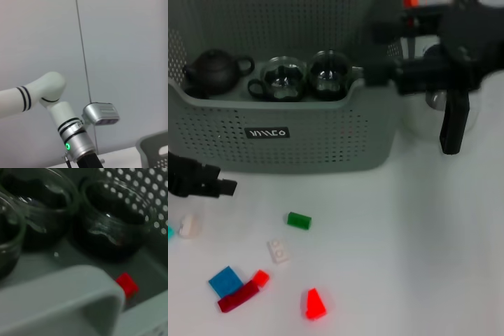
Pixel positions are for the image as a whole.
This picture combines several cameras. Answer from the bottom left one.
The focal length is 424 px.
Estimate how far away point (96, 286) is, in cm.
9.3
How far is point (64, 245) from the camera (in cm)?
40.1
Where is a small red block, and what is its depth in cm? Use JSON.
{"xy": [128, 284], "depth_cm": 37.7}
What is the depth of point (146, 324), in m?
0.14
